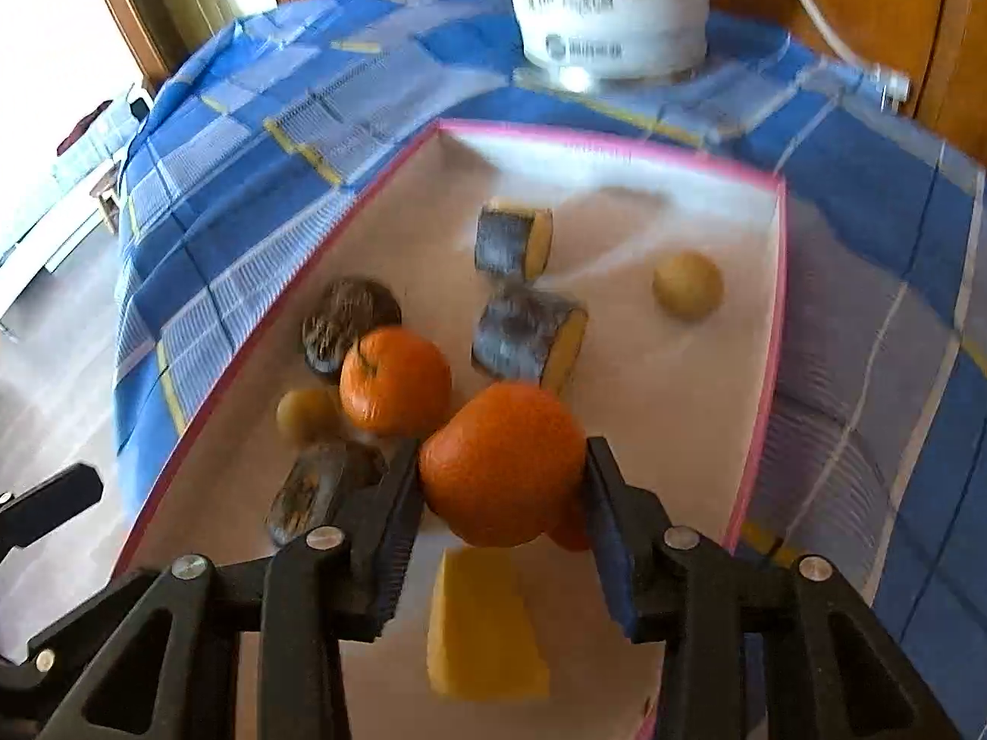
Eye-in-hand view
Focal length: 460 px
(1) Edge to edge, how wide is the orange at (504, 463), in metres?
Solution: approximately 0.037 m
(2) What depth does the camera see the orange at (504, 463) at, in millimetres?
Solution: approximately 92 mm
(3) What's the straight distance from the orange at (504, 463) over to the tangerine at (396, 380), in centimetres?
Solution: approximately 6.3 cm
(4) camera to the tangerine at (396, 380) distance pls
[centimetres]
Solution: approximately 14.4 cm
